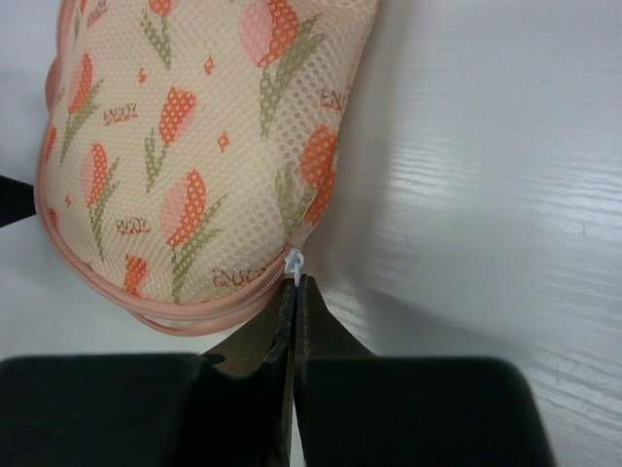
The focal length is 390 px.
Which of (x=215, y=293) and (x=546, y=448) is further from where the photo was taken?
(x=215, y=293)

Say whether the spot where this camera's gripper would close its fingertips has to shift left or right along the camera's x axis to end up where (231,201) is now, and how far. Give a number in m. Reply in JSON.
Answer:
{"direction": "left", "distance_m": 0.023}

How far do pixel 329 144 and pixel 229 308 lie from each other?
0.242ft

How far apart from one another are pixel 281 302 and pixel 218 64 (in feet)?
0.28

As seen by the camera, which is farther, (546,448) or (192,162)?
(192,162)

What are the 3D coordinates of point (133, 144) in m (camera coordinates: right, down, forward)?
(-0.072, -0.037, 0.152)

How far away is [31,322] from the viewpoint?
0.945 ft

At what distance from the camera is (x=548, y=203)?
5.39 inches

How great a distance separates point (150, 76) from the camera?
0.15 m

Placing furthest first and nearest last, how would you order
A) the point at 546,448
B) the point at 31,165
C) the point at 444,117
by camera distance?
the point at 31,165, the point at 444,117, the point at 546,448

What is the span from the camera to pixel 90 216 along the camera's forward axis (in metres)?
0.17

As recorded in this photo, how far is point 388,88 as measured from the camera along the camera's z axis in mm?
164

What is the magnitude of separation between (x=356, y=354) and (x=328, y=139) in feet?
0.26

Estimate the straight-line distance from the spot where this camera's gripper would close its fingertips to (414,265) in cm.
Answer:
4.9

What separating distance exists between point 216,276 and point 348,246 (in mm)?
60

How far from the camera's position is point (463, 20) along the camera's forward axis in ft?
0.49

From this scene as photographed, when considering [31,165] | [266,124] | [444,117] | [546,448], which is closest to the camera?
[546,448]

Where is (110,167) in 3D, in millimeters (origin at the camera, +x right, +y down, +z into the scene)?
(-84, -29, 159)

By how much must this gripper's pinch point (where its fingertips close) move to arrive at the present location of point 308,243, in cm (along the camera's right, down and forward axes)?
(0.3, -1.6, 3.2)

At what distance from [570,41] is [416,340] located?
0.12 meters

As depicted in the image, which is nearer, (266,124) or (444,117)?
(266,124)

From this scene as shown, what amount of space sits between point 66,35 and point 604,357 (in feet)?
0.83

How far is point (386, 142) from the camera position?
16.4 cm

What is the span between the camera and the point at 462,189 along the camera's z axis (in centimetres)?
15.0

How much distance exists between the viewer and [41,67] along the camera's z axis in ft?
0.93

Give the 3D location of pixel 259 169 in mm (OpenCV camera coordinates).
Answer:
(-18, -22, 130)

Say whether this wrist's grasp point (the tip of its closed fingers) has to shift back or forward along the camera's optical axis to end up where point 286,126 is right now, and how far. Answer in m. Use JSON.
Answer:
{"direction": "back", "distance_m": 0.021}
